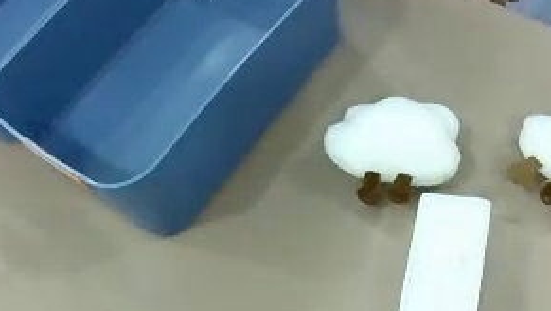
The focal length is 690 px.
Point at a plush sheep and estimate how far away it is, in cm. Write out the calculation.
Location: (394, 141)
Opposite edges: (326, 150), (459, 150)
Apparent size = 459 - 326 = 133 px
Actual size ~ 10.0 cm
Depth = focal length * actual size / apparent size = 690 * 10.0 / 133 = 51.9 cm
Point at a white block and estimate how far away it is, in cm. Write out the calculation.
Location: (442, 289)
Opposite edges: (401, 295), (476, 307)
Apparent size = sqrt((476 - 401)**2 + (307 - 295)**2) = 76 px
Actual size ~ 4.6 cm
Depth = focal length * actual size / apparent size = 690 * 4.6 / 76 = 41.8 cm
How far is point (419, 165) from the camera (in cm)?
49.9
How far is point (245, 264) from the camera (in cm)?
51.7
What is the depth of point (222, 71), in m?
0.599
